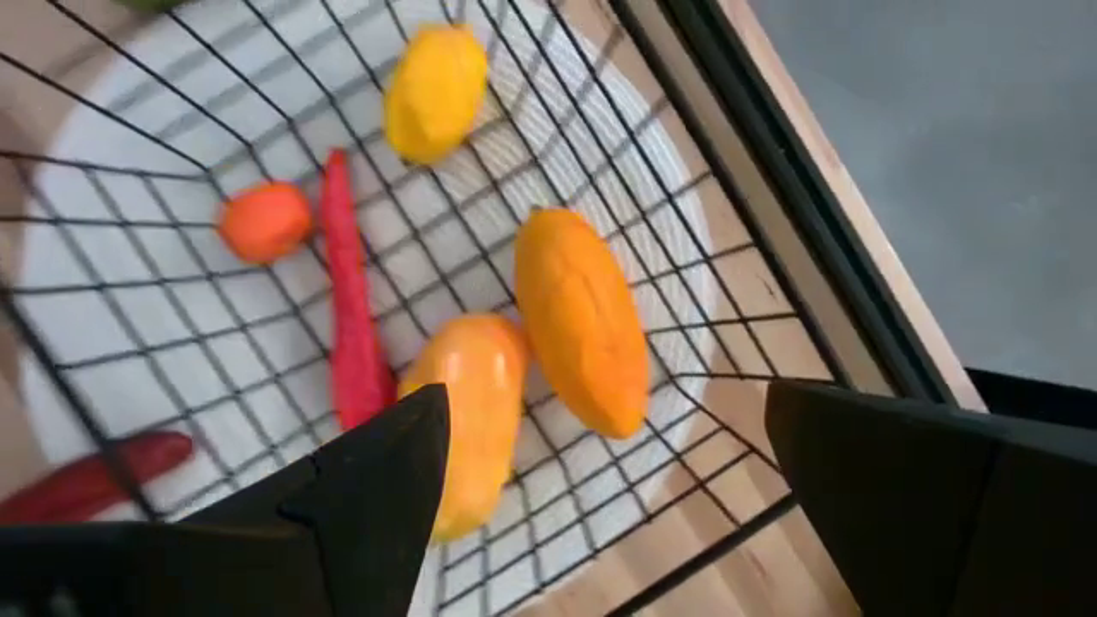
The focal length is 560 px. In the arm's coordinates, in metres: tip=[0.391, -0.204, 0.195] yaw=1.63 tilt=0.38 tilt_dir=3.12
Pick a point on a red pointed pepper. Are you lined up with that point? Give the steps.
Red pointed pepper: at (364, 384)
Spot straight below the gripper: (568, 358)
Gap right in the picture ≈ -0.102 m
Gap up in the picture ≈ -0.016 m
Picture right, in the arm's axes = (cos(yaw), sin(yaw)) = (cos(1.63), sin(1.63)) = (-0.059, 0.998)
Picture up, in the arm's axes = (-sin(yaw), cos(yaw)) = (-0.998, -0.059)
Move = gap right * picture right + gap up * picture up = -0.102 * (-0.059, 0.998) + (-0.016) * (-0.998, -0.059) = (0.022, -0.101) m
Target = tip + move = (0.391, -0.204) + (0.022, -0.101) = (0.413, -0.305) m
Distance to move = sqrt(0.022^2 + (-0.101)^2) = 0.103 m
Lined up (within 0.02 m)? 0.103 >= 0.02, so no
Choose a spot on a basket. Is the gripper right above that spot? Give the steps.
Basket: at (569, 148)
Spot straight below the gripper: (568, 358)
Gap right in the picture ≈ 0.003 m
Gap up in the picture ≈ 0.115 m
Picture right, in the arm's axes = (cos(yaw), sin(yaw)) = (cos(1.63), sin(1.63)) = (-0.059, 0.998)
Picture up, in the arm's axes = (-sin(yaw), cos(yaw)) = (-0.998, -0.059)
Move = gap right * picture right + gap up * picture up = 0.003 * (-0.059, 0.998) + 0.115 * (-0.998, -0.059) = (-0.115, -0.004) m
Target = tip + move = (0.391, -0.204) + (-0.115, -0.004) = (0.276, -0.208) m
Distance to move = sqrt((-0.115)^2 + (-0.004)^2) = 0.115 m
Lined up (within 0.02 m)? 0.115 >= 0.02, so no
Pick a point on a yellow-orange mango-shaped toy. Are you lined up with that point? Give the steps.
Yellow-orange mango-shaped toy: at (576, 305)
Spot straight below the gripper: (568, 358)
Gap right in the picture ≈ 0.002 m
Gap up in the picture ≈ 0.024 m
Picture right, in the arm's axes = (cos(yaw), sin(yaw)) = (cos(1.63), sin(1.63)) = (-0.059, 0.998)
Picture up, in the arm's axes = (-sin(yaw), cos(yaw)) = (-0.998, -0.059)
Move = gap right * picture right + gap up * picture up = 0.002 * (-0.059, 0.998) + 0.024 * (-0.998, -0.059) = (-0.024, 0.001) m
Target = tip + move = (0.391, -0.204) + (-0.024, 0.001) = (0.367, -0.203) m
Distance to move = sqrt((-0.024)^2 + 0.001^2) = 0.024 m
Lined up (within 0.02 m)? 0.024 >= 0.02, so no
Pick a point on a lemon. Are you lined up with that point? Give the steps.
Lemon: at (439, 79)
Spot straight below the gripper: (568, 358)
Gap right in the picture ≈ -0.061 m
Gap up in the picture ≈ 0.130 m
Picture right, in the arm's axes = (cos(yaw), sin(yaw)) = (cos(1.63), sin(1.63)) = (-0.059, 0.998)
Picture up, in the arm's axes = (-sin(yaw), cos(yaw)) = (-0.998, -0.059)
Move = gap right * picture right + gap up * picture up = -0.061 * (-0.059, 0.998) + 0.130 * (-0.998, -0.059) = (-0.126, -0.069) m
Target = tip + move = (0.391, -0.204) + (-0.126, -0.069) = (0.265, -0.273) m
Distance to move = sqrt((-0.126)^2 + (-0.069)^2) = 0.144 m
Lined up (within 0.02 m)? 0.144 >= 0.02, so no
